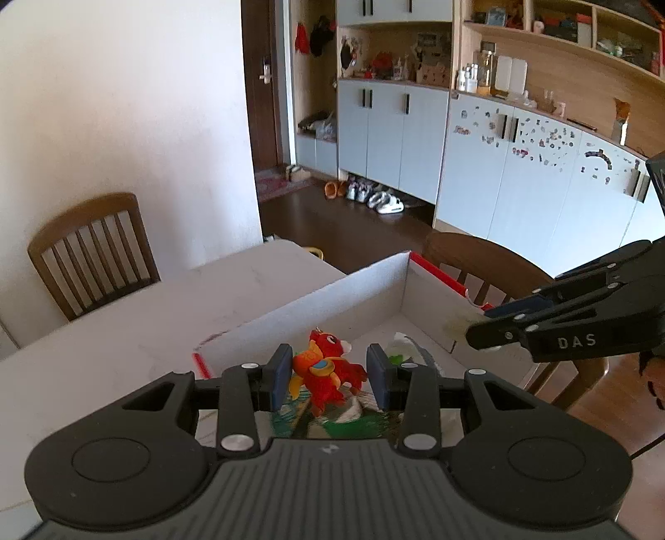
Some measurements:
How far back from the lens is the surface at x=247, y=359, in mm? 303 mm.
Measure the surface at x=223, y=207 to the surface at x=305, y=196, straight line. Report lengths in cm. 142 cm.
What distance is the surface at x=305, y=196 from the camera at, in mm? 2594 mm.
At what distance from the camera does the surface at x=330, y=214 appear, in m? 2.33 m.
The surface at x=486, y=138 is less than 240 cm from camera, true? Yep.
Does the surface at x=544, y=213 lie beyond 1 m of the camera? Yep.
